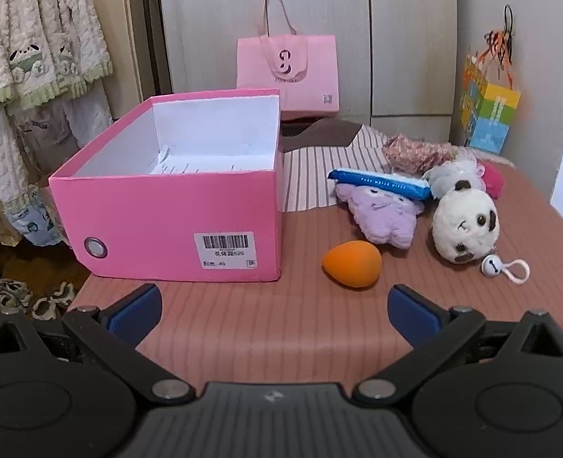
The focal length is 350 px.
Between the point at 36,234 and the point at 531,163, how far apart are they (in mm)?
1695

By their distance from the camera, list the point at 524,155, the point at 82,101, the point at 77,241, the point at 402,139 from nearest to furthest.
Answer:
the point at 77,241 → the point at 402,139 → the point at 524,155 → the point at 82,101

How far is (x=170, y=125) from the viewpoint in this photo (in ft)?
1.671

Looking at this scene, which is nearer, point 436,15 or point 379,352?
point 379,352

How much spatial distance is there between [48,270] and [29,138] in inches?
23.55

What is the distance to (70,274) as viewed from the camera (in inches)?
50.91

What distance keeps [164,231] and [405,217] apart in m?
0.222

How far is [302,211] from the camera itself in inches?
16.13

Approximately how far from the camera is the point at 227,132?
51.4 cm

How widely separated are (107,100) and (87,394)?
1432 millimetres

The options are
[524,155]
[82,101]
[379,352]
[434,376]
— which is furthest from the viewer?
[82,101]

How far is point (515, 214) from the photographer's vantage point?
38.5 centimetres

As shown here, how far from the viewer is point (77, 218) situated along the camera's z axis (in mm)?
277

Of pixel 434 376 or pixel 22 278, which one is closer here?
pixel 434 376

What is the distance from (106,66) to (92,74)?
6.0 cm

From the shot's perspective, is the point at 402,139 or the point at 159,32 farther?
the point at 159,32

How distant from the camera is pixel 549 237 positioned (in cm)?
34.0

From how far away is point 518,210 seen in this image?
39.2 cm

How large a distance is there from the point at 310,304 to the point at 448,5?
1230mm

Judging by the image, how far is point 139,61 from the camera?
1.161m

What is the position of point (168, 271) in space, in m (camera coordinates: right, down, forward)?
(-0.102, 0.040, 0.308)

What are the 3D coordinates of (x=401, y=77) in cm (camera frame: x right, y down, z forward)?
(43.2, -53.2, 112.2)

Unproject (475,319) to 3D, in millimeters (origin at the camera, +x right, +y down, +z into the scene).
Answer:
(54, 26, 86)
